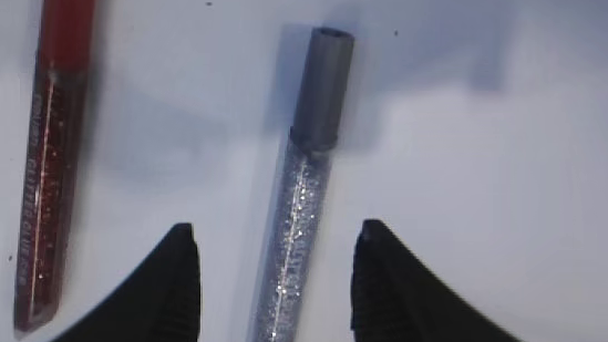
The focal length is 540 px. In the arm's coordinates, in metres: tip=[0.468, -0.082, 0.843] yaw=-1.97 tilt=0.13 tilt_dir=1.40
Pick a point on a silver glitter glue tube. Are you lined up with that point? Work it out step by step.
Silver glitter glue tube: at (300, 211)
Spot straight below the gripper: (287, 152)
Offset right in the picture ≈ 0.005 m
Offset up in the picture ≈ -0.019 m
Picture right, in the arm's axes = (cos(yaw), sin(yaw)) = (cos(-1.97), sin(-1.97)) = (-0.389, -0.921)
Picture up, in the arm's axes = (-sin(yaw), cos(yaw)) = (0.921, -0.389)
Move = offset right * picture right + offset up * picture up = 0.005 * (-0.389, -0.921) + (-0.019) * (0.921, -0.389) = (-0.019, 0.003) m
Goal = tip + move = (0.468, -0.082) + (-0.019, 0.003) = (0.449, -0.079) m
Length of the move = sqrt((-0.019)^2 + 0.003^2) = 0.019 m
Lined up (within 0.02 m)? 0.019 < 0.02, so yes
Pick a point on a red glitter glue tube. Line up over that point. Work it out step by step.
Red glitter glue tube: at (55, 133)
Spot straight below the gripper: (287, 152)
Offset right in the picture ≈ -0.068 m
Offset up in the picture ≈ 0.002 m
Picture right, in the arm's axes = (cos(yaw), sin(yaw)) = (cos(-1.97), sin(-1.97)) = (-0.389, -0.921)
Picture up, in the arm's axes = (-sin(yaw), cos(yaw)) = (0.921, -0.389)
Move = offset right * picture right + offset up * picture up = -0.068 * (-0.389, -0.921) + 0.002 * (0.921, -0.389) = (0.028, 0.062) m
Goal = tip + move = (0.468, -0.082) + (0.028, 0.062) = (0.496, -0.020) m
Length of the move = sqrt(0.028^2 + 0.062^2) = 0.068 m
Lined up before moving (within 0.02 m)? 0.068 >= 0.02, so no
